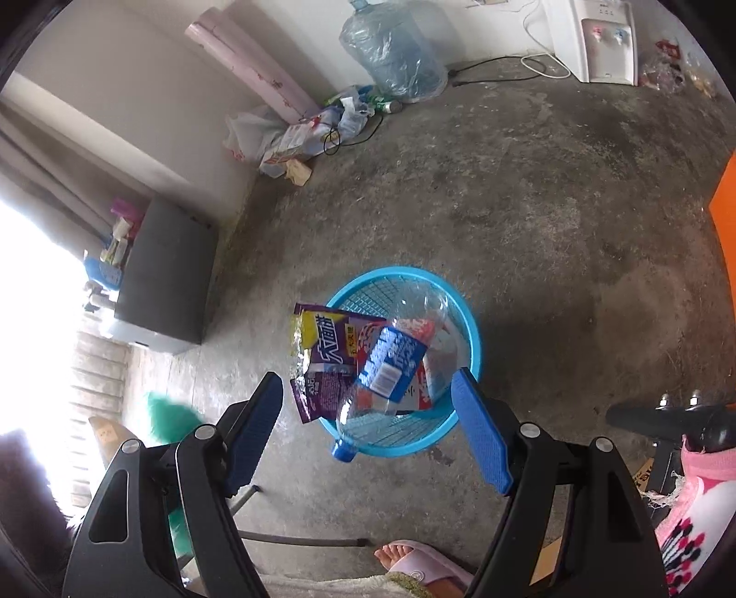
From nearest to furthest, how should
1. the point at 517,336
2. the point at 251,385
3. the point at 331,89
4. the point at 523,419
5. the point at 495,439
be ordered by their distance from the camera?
1. the point at 495,439
2. the point at 523,419
3. the point at 517,336
4. the point at 251,385
5. the point at 331,89

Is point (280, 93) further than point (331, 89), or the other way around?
point (331, 89)

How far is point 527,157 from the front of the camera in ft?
1.794

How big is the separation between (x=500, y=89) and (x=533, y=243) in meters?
0.613

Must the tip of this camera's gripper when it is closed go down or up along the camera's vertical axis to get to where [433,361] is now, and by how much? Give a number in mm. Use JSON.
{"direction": "down", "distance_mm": 46}

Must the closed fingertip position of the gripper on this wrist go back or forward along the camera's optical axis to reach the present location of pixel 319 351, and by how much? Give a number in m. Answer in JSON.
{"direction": "forward", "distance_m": 0.237}

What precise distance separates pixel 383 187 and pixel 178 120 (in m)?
0.973

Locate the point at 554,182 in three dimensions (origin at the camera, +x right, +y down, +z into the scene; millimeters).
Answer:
(432, -277, 495)

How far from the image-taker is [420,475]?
1.539 ft

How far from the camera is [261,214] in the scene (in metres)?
1.059

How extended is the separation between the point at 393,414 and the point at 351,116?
964mm

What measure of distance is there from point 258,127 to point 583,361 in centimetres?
141.2

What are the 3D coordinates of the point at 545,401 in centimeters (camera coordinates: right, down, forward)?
(31.5, 16.9, 39.9)

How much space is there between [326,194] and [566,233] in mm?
711

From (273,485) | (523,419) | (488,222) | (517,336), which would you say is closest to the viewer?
(523,419)

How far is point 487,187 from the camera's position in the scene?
1.912 feet

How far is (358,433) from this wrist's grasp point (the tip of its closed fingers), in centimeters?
25.9

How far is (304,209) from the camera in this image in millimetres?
910

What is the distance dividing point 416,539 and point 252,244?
107.4 centimetres

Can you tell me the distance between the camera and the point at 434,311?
1.258ft

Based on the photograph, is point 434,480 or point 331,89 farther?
point 331,89

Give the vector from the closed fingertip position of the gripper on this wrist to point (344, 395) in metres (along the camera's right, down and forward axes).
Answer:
(-0.027, 0.081, 0.221)

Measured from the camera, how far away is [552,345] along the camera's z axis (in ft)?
1.383

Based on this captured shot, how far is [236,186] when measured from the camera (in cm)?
113.4

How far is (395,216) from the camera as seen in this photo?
27.40 inches

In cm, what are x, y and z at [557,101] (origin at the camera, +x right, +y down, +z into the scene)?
(57.8, -60.9, 53.2)
